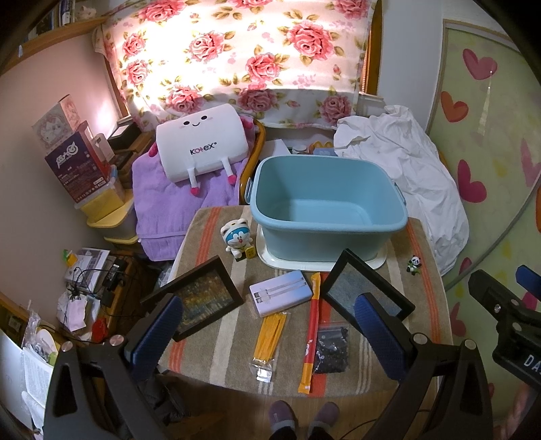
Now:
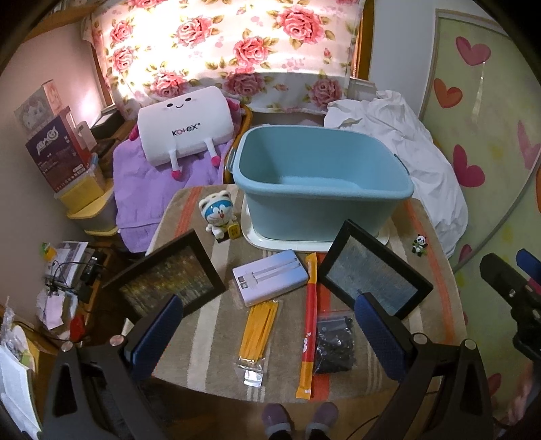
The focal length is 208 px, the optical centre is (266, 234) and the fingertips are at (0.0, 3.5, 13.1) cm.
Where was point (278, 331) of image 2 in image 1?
[286, 337]
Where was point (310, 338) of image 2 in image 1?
[311, 344]
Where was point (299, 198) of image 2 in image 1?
[305, 233]
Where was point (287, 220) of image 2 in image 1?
[296, 247]
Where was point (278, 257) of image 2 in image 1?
[288, 276]
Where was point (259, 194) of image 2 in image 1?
[272, 229]
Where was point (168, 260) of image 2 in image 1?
[197, 281]
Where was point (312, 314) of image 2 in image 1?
[314, 325]
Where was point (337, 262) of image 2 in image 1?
[337, 283]
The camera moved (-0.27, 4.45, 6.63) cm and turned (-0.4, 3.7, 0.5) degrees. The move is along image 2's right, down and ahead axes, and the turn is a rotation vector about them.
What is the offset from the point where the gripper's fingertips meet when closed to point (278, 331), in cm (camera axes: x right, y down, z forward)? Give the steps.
In image 1: (286, 337)
Lens distortion: small
Without the rotation = (286, 337) rotated by (0.4, -3.7, -0.5) degrees = (273, 335)
Disparity in x = 273 - 278 = -5 px, too small to triangulate
Depth ≈ 32.5 cm
Right of the camera ≈ 2.1 cm
Down from the camera ≈ 16.4 cm
Offset = (right, down, depth) - fingertips = (2.1, 16.4, 32.5) - (0.0, 3.5, 13.1) = (2.1, 12.9, 19.4) cm
Would closing now pinch that exact spot? no
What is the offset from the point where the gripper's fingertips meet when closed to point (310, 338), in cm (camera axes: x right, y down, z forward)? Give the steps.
In image 1: (311, 344)
Lens distortion: too large to triangulate
Depth ≈ 28.8 cm
Right of the camera ≈ 6.8 cm
Down from the camera ≈ 16.1 cm
Offset = (right, down, depth) - fingertips = (6.8, 16.1, 28.8) - (0.0, 3.5, 13.1) = (6.8, 12.6, 15.7) cm
Would closing now pinch that exact spot? no
